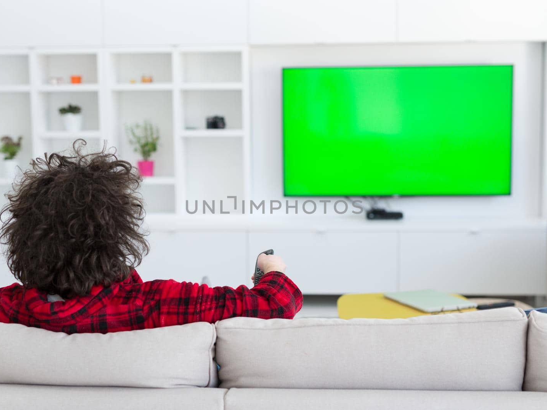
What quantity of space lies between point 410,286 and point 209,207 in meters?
1.49

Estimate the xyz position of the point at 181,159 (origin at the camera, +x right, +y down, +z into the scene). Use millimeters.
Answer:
(-636, -311, 3947)

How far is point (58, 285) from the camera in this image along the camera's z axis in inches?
42.9

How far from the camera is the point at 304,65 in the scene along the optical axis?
4004 millimetres

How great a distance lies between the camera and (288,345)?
3.37ft

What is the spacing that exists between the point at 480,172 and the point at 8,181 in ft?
10.7

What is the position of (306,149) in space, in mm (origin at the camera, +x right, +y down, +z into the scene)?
(224, -384, 3930)

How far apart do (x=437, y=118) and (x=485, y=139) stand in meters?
0.35

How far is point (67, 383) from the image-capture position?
1.00 m

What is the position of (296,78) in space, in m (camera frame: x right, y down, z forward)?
(0.16, -0.86, 3.88)

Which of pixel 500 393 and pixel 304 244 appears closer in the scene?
pixel 500 393

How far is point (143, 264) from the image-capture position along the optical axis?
384 centimetres

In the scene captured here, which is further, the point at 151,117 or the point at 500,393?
the point at 151,117

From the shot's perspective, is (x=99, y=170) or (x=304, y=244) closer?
(x=99, y=170)

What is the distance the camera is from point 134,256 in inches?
46.1

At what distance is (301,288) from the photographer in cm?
376

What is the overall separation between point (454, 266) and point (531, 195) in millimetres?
847

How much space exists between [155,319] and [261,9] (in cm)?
307

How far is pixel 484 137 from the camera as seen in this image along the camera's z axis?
3.85 m

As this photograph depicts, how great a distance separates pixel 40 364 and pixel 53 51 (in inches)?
132

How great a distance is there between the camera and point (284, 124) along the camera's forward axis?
3.90m
